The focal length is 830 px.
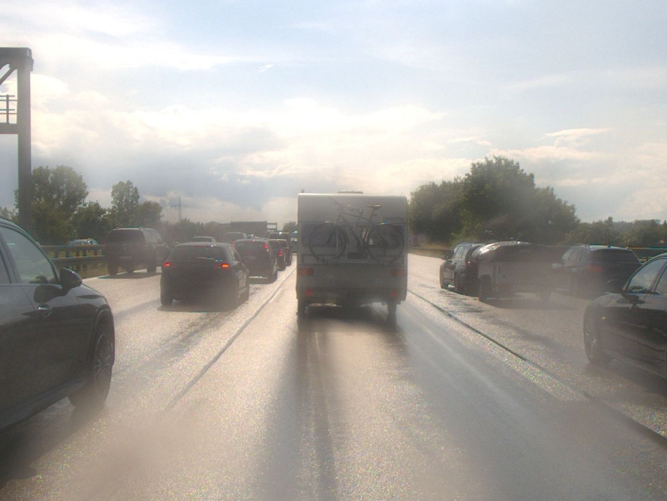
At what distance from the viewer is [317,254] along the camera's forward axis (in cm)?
1584

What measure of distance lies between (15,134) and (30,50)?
9.73 feet

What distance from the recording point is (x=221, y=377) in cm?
916

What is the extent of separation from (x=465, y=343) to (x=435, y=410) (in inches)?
205

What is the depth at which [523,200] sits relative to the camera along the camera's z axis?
7737 centimetres

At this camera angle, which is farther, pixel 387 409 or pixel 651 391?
pixel 651 391

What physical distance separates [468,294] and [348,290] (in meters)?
8.70

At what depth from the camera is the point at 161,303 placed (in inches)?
729

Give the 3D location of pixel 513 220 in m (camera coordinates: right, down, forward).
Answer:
(16.19, -2.61, 76.25)

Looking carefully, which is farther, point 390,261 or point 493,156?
point 493,156

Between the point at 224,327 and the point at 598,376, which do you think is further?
the point at 224,327

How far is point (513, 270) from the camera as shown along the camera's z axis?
66.9 ft

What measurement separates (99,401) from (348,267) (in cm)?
888

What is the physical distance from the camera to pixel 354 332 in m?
13.8

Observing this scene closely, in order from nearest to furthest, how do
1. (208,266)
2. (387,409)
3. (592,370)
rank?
(387,409), (592,370), (208,266)

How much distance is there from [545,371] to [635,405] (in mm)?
2124

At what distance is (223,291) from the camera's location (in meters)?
18.0

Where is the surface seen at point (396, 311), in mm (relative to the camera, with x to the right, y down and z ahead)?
(1199, 1100, 16016)

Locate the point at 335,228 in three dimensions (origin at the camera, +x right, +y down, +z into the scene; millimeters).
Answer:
(39, -390, 15595)

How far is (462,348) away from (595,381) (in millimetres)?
2983

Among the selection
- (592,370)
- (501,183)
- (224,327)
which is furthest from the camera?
(501,183)

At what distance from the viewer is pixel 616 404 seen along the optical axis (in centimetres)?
799

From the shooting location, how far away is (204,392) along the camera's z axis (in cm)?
829
